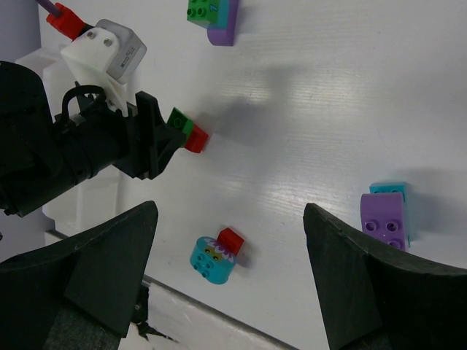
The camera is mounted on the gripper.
For the purple brick near x=381, y=209 versus the small green plastic brick near x=203, y=11 in the camera frame, the vertical direction is down.
In the photo, the small green plastic brick near x=203, y=11 appears, relative to the purple brick near x=381, y=209, more to the left.
